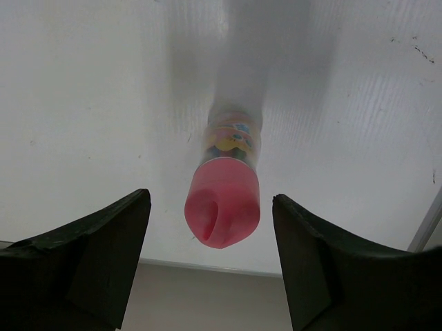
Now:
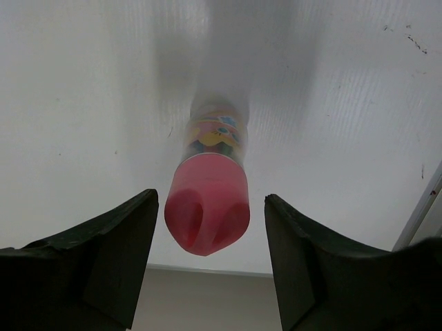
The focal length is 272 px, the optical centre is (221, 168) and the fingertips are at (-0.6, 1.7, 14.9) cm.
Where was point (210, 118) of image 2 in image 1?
[226, 125]
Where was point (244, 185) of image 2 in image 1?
[255, 187]
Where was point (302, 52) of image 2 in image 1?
[313, 62]
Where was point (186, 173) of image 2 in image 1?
[204, 175]
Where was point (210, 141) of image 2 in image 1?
[226, 147]
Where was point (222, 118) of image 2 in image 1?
[237, 126]
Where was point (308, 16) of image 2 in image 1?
[318, 30]
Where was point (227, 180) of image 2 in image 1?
[240, 181]
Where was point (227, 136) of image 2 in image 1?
[241, 142]
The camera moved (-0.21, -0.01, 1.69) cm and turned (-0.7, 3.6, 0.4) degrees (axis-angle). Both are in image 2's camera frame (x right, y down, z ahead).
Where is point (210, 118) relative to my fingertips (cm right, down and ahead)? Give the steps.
In image 1: (226, 125)
Lens distortion: small
With the camera's turn undone = (226, 125) rotated by (0.7, -3.6, -0.4) degrees = (209, 122)
Shift in y = 122 − 118 = 4 px, too small to triangulate
Depth ≈ 19.3 cm
Right of the camera = (x − centre x) × depth ÷ focal length = (210 − 221) × 19.3 ÷ 272 = -0.8 cm
Down from the camera = (y − centre y) × depth ÷ focal length = (118 − 168) × 19.3 ÷ 272 = -3.5 cm
From the fingertips = (right, down, depth) − fingertips = (-0.8, -3.5, 19.3) − (-0.6, 1.7, 14.9) = (-0.2, -5.2, 4.4) cm
Between the fingers? no
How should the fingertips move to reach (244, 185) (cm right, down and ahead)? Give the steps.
In image 1: (255, 187)
Lens distortion: small
With the camera's turn undone = (255, 187) rotated by (0.7, -3.6, -0.4) degrees = (238, 183)
Shift in x = 238 − 244 = -6 px, too small to triangulate
Depth ≈ 13.2 cm
Right of the camera = (x − centre x) × depth ÷ focal length = (244 − 221) × 13.2 ÷ 272 = 1.1 cm
Down from the camera = (y − centre y) × depth ÷ focal length = (185 − 168) × 13.2 ÷ 272 = 0.8 cm
From the fingertips = (right, down, depth) − fingertips = (1.1, 0.8, 13.2) − (-0.6, 1.7, 14.9) = (1.7, -0.9, -1.7) cm
Between the fingers? no
